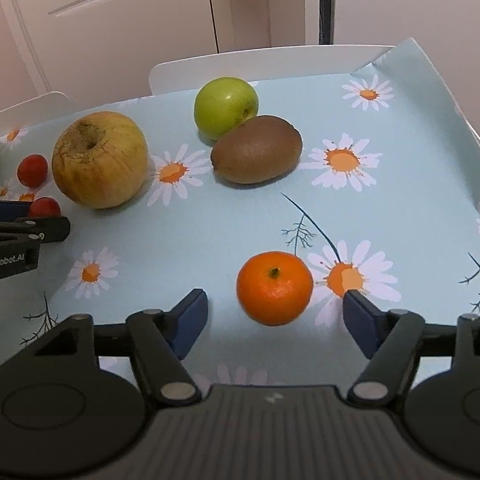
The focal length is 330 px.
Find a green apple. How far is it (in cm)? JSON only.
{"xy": [226, 101], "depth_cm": 23.9}
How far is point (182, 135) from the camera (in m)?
0.283
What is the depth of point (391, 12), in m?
0.338
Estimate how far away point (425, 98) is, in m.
0.259
